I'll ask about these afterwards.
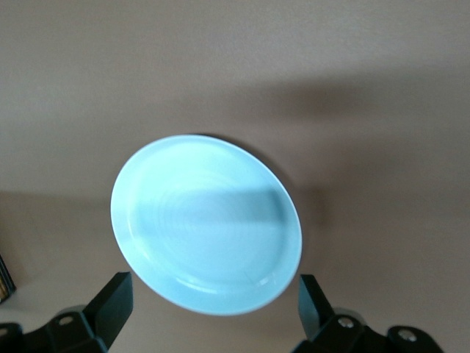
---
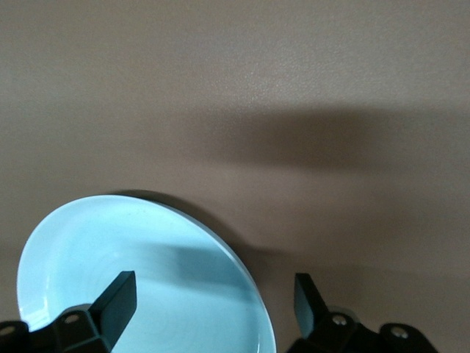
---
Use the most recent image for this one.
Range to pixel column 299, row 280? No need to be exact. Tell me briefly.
14 cm.
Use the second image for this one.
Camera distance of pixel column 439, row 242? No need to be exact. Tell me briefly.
That's 14 cm.
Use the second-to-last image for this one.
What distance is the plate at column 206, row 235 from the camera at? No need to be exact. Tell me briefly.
Looks like 28 cm.
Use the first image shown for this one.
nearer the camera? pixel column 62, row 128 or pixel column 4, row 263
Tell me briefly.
pixel column 62, row 128
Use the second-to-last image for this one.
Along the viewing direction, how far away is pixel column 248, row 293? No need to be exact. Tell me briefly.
29 cm from the camera.
